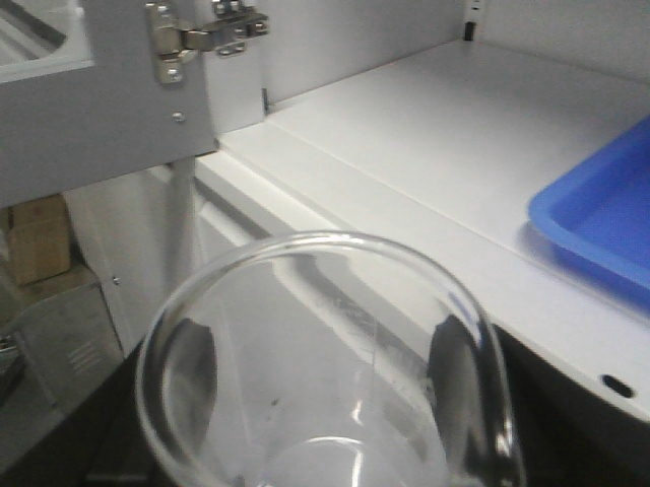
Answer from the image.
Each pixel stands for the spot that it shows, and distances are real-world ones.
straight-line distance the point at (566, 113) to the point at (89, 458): 547 millimetres.
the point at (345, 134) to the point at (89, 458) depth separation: 425 millimetres.
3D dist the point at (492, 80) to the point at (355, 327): 539 millimetres.
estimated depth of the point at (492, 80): 591 millimetres.
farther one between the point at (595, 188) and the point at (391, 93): The point at (391, 93).
